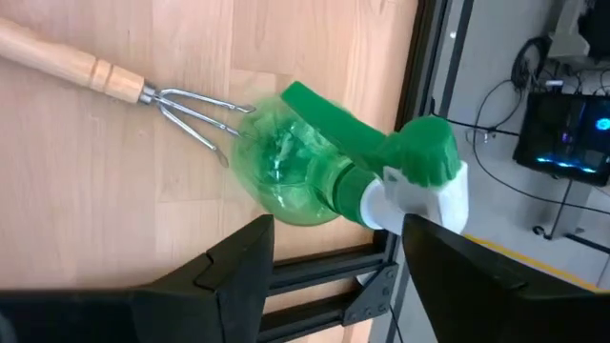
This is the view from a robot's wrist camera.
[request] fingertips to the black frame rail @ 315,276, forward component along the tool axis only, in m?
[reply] 0.136 m
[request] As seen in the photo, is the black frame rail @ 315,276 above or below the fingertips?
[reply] below
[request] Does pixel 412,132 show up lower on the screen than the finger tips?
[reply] no
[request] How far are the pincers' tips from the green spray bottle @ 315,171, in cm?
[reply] 7.1 cm
